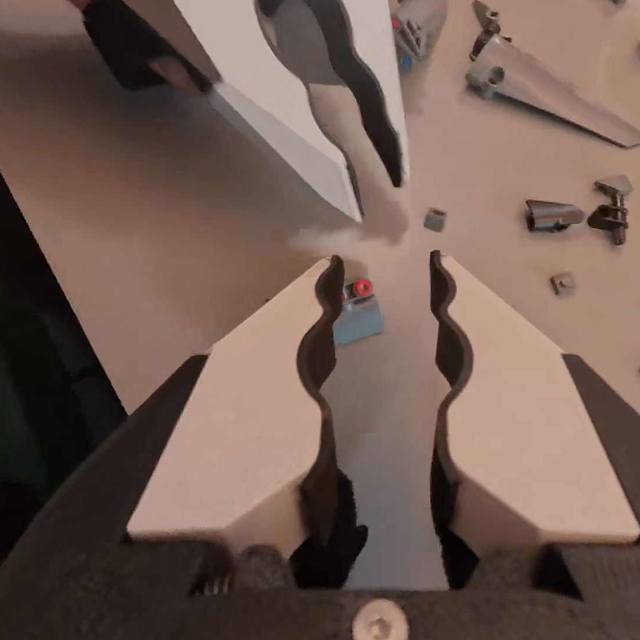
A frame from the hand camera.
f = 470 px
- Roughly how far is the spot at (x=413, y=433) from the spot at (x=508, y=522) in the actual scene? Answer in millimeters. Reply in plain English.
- The Euclidean distance from the spot at (x=413, y=433) to the spot at (x=508, y=522) measures 104 millimeters.
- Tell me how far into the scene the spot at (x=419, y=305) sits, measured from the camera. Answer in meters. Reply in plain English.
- The spot at (x=419, y=305) appears at a camera distance of 0.183 meters.
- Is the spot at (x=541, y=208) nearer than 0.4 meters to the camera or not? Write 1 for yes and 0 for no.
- 1
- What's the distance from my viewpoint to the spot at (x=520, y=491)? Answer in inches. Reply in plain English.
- Seen from the camera, the spot at (x=520, y=491) lies at a depth of 2.6 inches.
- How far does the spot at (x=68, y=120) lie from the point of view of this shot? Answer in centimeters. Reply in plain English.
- The estimated depth of the spot at (x=68, y=120) from the camera is 23.0 centimeters.
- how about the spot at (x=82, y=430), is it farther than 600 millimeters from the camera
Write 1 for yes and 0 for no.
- 0
